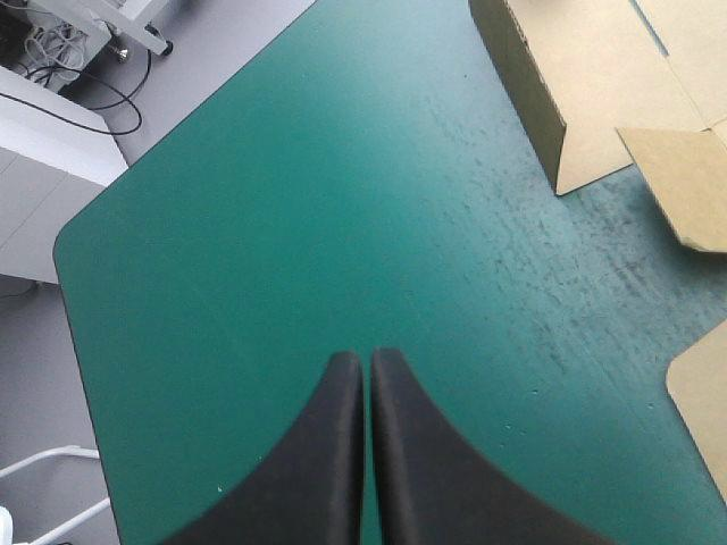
[request] So how far away from us is the box located at (591, 78) in this picture? Roughly is fine.
[reply] Approximately 411 millimeters.
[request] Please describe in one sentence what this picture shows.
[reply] The picture shows a green tabletop seen from above, with brown cardboard at the right, dark gripper fingers at the bottom, and a grey floor with a cable at the upper left.
[request] Please report the distance between the lens and point (548, 279). Roughly is fine.
[reply] I'd estimate 392 millimeters.
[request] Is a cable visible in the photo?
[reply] Yes, at the upper left.
[request] Is point (695, 64) less than 900 millimeters away from where the picture was taken?
[reply] yes
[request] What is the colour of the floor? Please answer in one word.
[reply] Grey
